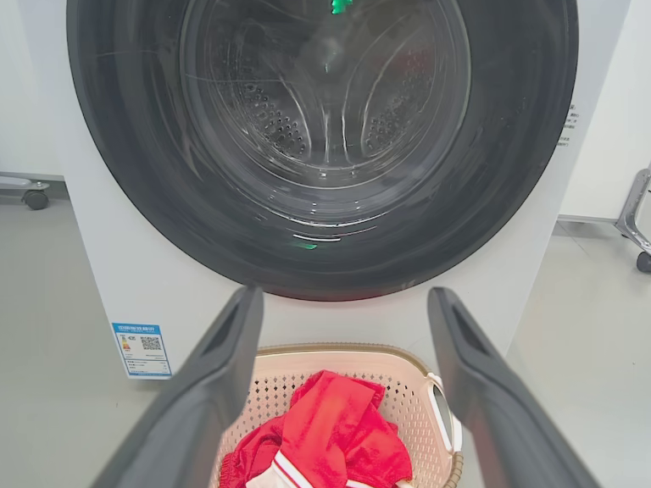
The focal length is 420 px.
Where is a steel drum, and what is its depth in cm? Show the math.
Location: (324, 95)
Opposite edges: (181, 79), (469, 84)
Apparent size = sqrt((469 - 181)^2 + (84 - 79)^2) = 288 px
Real size: about 30.4 cm
Depth = focal length * real size / apparent size = 420 * 30.4 / 288 = 44.3 cm
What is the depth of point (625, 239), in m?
1.29
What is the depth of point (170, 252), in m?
0.53
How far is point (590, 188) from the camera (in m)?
1.17
